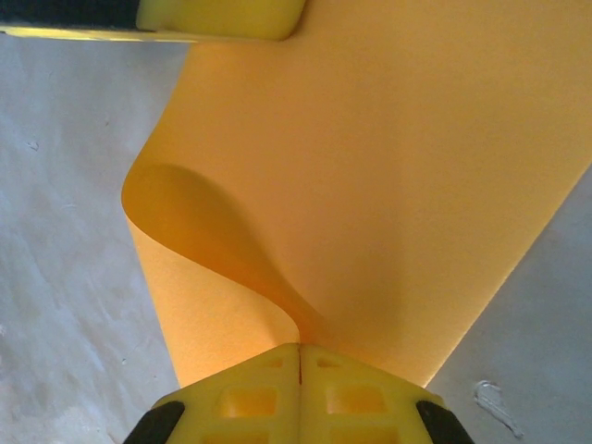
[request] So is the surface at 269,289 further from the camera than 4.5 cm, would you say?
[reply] Yes.
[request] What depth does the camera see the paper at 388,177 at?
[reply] Its depth is about 8.0 cm.
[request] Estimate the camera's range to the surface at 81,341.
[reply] I'd say 15.0 cm.
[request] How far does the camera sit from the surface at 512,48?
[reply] Depth: 6.7 cm.
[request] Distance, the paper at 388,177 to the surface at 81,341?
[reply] About 14.3 cm, straight-line.
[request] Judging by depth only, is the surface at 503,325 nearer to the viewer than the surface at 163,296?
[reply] Yes.
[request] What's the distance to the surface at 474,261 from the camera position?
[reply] 7.5 cm, roughly.
